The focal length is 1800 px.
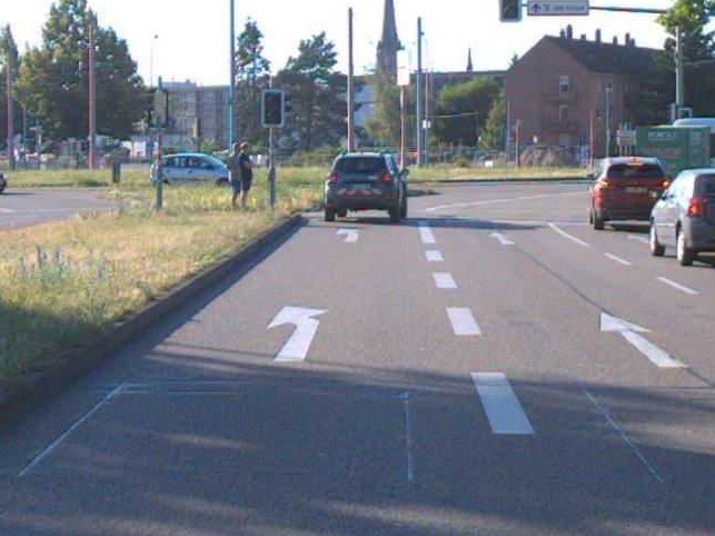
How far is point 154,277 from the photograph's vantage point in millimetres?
20172

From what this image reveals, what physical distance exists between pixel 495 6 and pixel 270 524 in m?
42.9

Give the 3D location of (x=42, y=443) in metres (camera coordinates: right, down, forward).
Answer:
(-1.75, 0.93, 10.12)

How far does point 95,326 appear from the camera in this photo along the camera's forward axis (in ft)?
46.9

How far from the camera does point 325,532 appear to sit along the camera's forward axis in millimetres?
7730

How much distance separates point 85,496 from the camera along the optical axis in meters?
8.47

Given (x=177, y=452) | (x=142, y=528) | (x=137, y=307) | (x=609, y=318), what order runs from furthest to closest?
(x=609, y=318) > (x=137, y=307) > (x=177, y=452) > (x=142, y=528)

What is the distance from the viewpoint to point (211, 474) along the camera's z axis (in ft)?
29.9

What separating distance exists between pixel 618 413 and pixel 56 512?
436cm

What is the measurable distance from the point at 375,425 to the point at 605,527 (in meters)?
3.15

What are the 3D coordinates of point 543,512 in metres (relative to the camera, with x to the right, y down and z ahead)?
(0.84, 1.05, 8.23)

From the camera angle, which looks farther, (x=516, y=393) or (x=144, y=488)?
(x=516, y=393)

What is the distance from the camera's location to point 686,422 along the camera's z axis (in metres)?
11.0

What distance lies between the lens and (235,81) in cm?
5332

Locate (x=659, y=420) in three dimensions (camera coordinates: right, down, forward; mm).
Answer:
(1859, 897, 11098)

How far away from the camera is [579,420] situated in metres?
11.2

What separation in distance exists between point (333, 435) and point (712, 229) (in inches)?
697

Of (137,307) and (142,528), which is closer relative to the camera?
(142,528)

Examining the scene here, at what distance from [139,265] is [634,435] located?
12.5 meters

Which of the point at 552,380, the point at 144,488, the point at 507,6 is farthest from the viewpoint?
the point at 507,6

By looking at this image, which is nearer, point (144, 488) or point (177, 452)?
point (144, 488)

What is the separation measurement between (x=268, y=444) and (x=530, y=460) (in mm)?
1516

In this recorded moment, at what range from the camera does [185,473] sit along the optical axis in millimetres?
9112
